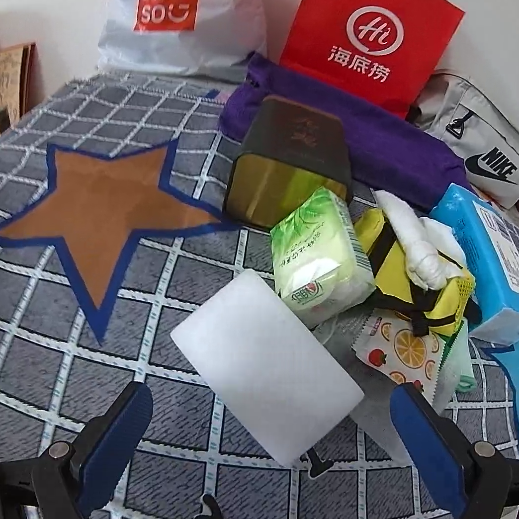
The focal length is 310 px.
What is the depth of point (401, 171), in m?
0.283
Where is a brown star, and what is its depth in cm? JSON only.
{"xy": [99, 202], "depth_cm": 18.9}
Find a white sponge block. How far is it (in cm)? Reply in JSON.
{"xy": [253, 353], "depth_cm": 12.8}
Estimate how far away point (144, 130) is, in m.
0.249
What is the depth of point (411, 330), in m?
0.191
